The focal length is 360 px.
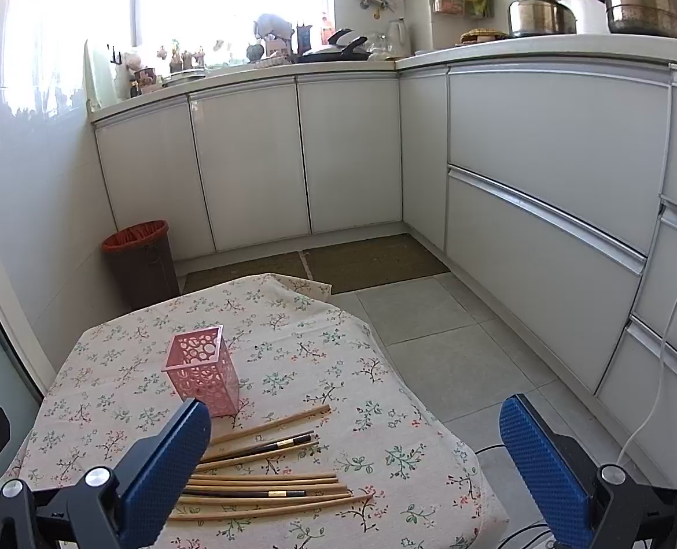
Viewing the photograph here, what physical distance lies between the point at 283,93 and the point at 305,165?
299 millimetres

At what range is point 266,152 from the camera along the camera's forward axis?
1282 millimetres

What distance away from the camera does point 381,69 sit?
1209 mm

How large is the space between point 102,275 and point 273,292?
31.55 inches

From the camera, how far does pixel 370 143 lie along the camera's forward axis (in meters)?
1.354

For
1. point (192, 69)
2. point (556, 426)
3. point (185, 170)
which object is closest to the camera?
point (556, 426)

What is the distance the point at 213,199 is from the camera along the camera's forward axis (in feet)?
4.302

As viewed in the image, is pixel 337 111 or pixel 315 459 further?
pixel 337 111

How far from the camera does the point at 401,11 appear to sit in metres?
1.534

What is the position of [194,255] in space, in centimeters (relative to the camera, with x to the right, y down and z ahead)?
(-59.6, -8.7, 139.7)

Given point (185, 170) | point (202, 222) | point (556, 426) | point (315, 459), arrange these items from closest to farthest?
point (315, 459), point (556, 426), point (185, 170), point (202, 222)

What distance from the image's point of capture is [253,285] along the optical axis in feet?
2.417

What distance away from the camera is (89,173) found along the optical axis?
3.378ft

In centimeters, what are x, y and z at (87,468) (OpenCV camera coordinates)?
(-35.5, 25.8, 34.8)

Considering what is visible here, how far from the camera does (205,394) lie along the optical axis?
0.419 m

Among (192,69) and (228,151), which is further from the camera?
(192,69)

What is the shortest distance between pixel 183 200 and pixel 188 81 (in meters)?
0.656

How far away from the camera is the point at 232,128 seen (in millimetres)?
1207

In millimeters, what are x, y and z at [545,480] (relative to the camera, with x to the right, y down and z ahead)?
(56, 55, 72)

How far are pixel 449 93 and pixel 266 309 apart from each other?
824mm

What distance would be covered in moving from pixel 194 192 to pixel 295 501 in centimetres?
122.0

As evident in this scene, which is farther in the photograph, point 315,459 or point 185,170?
point 185,170

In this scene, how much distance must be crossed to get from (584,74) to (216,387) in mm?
794
